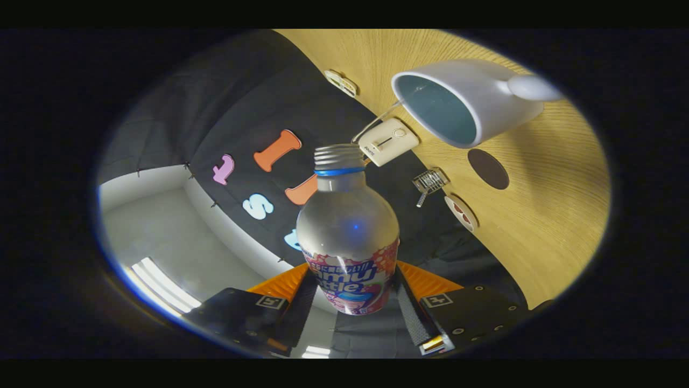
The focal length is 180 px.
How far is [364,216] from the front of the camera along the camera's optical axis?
91 mm

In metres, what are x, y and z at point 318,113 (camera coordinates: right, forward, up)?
(-0.153, 0.651, 0.470)

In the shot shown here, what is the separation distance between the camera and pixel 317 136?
70.5 centimetres

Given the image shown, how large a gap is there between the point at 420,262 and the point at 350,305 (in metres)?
1.131

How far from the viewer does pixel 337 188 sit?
0.094 metres

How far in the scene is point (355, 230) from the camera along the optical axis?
87mm

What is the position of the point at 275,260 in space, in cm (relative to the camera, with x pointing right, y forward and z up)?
(-74.0, 140.8, -78.7)

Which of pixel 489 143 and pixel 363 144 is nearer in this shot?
pixel 489 143

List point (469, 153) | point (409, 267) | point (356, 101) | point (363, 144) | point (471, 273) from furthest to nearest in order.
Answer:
1. point (471, 273)
2. point (356, 101)
3. point (363, 144)
4. point (469, 153)
5. point (409, 267)

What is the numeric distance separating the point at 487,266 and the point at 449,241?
1.125ft

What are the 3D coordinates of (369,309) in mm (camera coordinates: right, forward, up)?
(14, 111, -129)

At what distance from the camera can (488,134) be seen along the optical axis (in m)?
0.056

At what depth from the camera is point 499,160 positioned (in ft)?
0.537

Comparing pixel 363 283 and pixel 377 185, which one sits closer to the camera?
pixel 363 283

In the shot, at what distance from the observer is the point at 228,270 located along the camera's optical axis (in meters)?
1.441

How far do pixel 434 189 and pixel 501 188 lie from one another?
305 millimetres

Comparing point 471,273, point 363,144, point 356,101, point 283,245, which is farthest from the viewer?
point 283,245

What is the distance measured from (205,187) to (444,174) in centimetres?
144.5

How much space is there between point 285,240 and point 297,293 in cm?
111.7

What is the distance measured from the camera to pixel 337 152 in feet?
0.292

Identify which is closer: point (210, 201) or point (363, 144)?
point (363, 144)

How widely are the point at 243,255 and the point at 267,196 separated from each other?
4.306 ft

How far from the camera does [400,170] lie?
742mm
